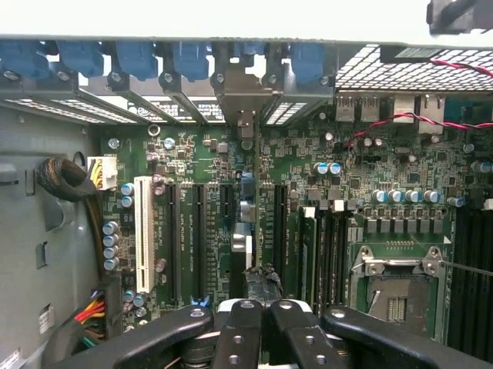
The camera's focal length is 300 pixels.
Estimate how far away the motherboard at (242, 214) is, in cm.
23.4
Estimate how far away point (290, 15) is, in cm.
7.7
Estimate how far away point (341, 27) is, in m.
0.078
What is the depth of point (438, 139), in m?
0.222
